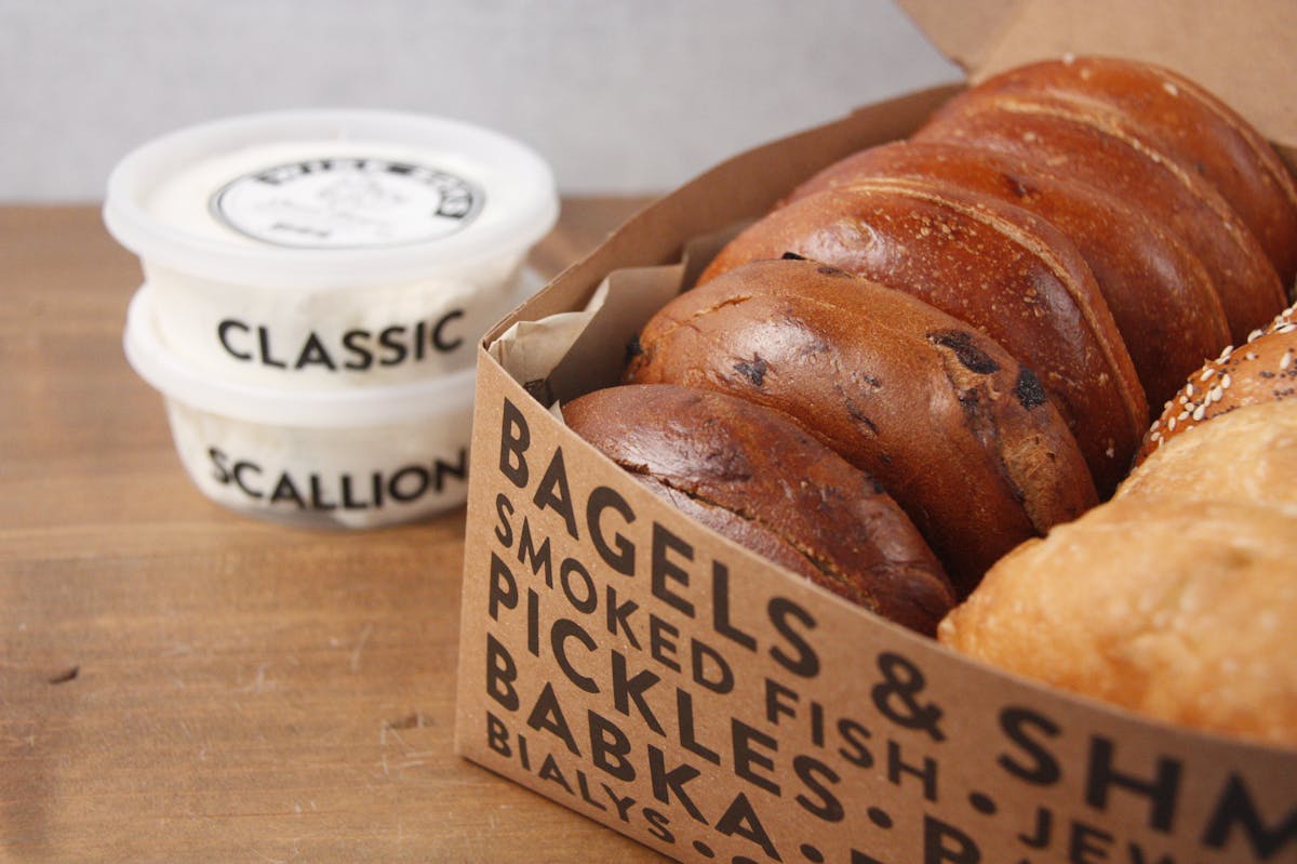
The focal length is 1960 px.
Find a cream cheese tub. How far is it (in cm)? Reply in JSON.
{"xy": [330, 242], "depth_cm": 49.9}
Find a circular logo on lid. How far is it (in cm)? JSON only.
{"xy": [346, 203], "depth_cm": 52.2}
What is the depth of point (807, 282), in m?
0.412
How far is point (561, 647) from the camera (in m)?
0.406
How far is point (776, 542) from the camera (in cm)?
38.1
